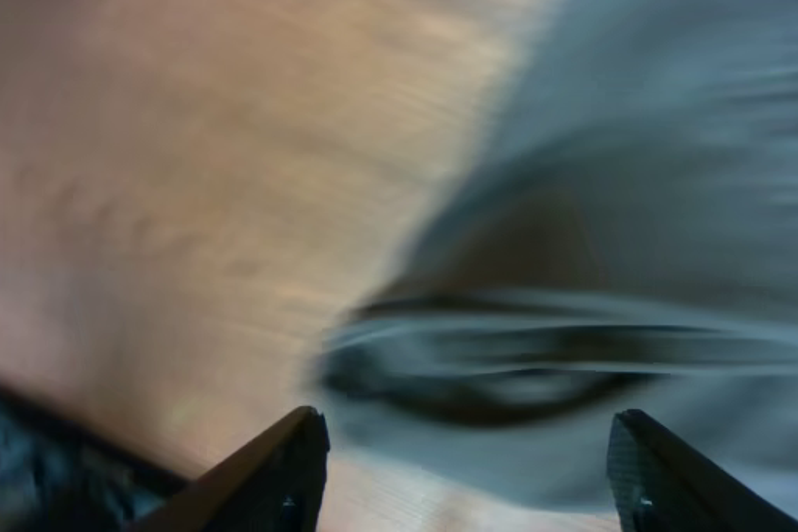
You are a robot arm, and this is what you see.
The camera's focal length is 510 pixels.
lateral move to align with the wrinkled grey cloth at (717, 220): Right by 102 millimeters.
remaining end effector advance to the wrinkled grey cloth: 121 millimeters.
